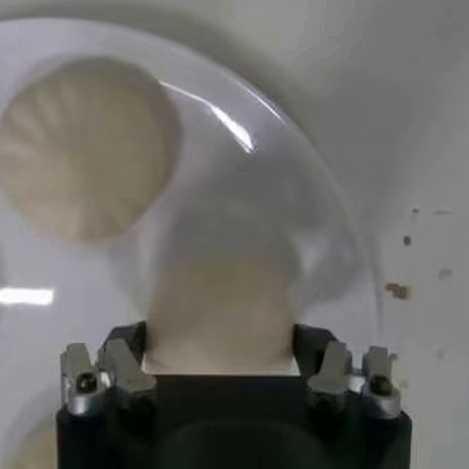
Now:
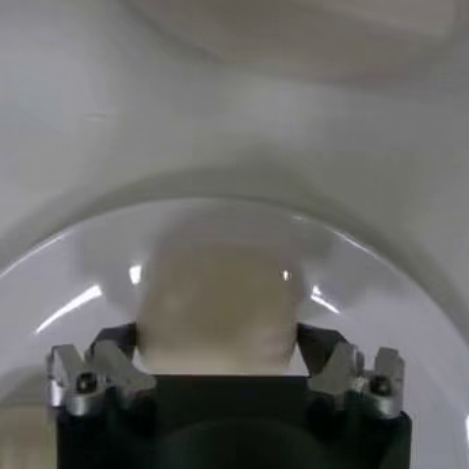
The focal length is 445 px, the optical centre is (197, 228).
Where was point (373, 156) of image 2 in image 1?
[263, 1]
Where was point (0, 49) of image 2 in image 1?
out of view
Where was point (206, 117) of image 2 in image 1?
out of view
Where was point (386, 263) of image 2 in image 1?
[263, 104]
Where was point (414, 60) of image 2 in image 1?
out of view
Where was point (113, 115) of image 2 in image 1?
out of view
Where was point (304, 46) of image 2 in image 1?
out of view
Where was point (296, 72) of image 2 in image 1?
out of view
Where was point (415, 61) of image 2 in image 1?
out of view
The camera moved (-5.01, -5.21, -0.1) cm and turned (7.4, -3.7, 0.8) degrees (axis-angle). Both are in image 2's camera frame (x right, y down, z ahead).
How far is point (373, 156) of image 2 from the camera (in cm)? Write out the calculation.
Same point in image 1: (263, 1)
Lens distortion: small
With the camera's turn undone = (263, 1) rotated by (-7.4, 3.7, -0.8) degrees = (286, 66)
Disparity in y = 66 - 156 = -90 px
Pixels from centre = 66 - 228 = -162 px
Depth = (focal length * move down - pixels from centre * move ahead) / disparity = (445 * (-5.21) - (-162) * (-0.1)) / (-90) = (-2318.45 - 16.2) / (-90) = -2334.65 / (-90) = 25.9 cm
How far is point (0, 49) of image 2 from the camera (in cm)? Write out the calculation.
Same point in image 1: out of view, so can't triangulate
Depth by eye ≈ 25.4 cm
